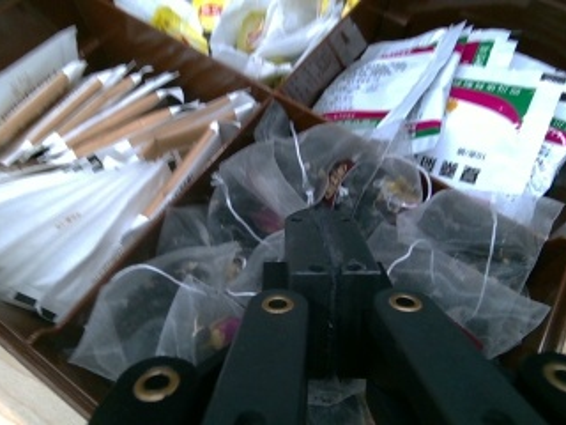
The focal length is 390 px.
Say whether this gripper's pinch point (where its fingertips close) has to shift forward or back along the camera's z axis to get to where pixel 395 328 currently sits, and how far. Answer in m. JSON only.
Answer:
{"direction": "back", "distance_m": 0.049}

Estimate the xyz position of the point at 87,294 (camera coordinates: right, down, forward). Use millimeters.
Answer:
(-67, 28, 131)

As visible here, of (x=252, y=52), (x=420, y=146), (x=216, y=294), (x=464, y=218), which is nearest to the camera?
(x=216, y=294)

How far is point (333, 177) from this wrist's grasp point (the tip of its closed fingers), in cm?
4.5

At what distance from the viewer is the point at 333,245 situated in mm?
92

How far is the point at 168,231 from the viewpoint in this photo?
0.471 feet

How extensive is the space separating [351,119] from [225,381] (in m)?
0.15

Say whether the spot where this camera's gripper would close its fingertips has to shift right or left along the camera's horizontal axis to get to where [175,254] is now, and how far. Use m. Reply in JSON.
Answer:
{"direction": "left", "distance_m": 0.048}

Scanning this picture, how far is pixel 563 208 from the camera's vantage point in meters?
0.16

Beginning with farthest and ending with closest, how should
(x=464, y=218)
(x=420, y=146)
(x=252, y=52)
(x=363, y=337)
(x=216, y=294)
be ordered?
(x=252, y=52), (x=420, y=146), (x=464, y=218), (x=216, y=294), (x=363, y=337)

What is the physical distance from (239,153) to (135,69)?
0.09 m

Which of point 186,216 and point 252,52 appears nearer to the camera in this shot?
point 186,216

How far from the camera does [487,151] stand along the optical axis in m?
0.16

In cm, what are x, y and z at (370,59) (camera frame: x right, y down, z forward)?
(4.8, -8.4, 21.0)

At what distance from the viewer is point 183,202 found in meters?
0.15

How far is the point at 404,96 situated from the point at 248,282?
0.11m

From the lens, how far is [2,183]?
157mm

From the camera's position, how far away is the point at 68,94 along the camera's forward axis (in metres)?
0.18

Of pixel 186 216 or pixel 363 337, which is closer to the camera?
pixel 363 337

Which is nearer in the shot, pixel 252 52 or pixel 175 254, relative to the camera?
pixel 175 254

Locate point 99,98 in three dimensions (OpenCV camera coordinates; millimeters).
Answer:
(-85, -53, 179)

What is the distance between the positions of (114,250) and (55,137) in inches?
2.51

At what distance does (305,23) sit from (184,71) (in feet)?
0.21

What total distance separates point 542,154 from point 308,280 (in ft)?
0.46

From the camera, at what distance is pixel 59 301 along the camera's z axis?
14.5cm

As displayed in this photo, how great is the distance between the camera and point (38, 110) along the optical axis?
0.570ft

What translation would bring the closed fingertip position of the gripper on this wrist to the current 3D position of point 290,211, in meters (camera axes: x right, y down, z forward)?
(-0.006, -0.007, 0.034)
